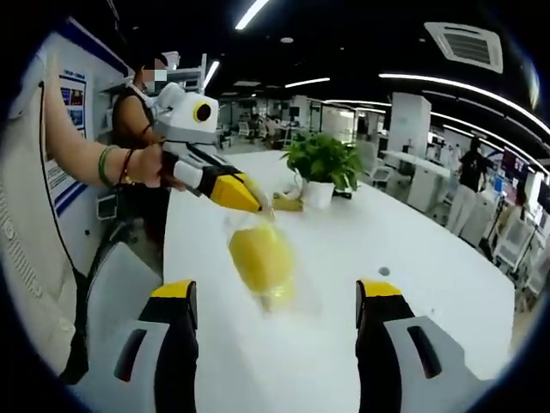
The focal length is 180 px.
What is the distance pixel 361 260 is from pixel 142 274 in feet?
2.073

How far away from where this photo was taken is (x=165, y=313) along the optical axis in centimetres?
6.4

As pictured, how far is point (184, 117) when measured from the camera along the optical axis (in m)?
0.175

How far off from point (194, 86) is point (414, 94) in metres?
5.499

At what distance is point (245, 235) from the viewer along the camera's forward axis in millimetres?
176

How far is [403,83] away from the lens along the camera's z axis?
3317mm

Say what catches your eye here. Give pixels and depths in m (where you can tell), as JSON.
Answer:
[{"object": "white table", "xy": [344, 361]}, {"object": "potted plant", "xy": [322, 163], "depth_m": 0.673}, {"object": "yellow silicone block", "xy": [258, 255], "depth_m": 0.166}]

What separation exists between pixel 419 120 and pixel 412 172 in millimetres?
1875

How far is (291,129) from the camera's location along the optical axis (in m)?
5.679

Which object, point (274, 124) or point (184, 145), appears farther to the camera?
point (274, 124)

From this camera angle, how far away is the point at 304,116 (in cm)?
566.3

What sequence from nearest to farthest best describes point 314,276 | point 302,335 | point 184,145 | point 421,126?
1. point 184,145
2. point 302,335
3. point 314,276
4. point 421,126

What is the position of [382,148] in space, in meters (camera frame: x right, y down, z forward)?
(3.191, -1.646, 4.600)

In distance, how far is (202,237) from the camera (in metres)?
0.593

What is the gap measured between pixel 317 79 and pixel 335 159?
5.283 meters

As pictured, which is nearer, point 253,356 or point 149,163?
point 149,163

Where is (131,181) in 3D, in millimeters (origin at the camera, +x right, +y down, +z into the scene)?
(-224, -35, 215)

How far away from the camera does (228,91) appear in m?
5.378
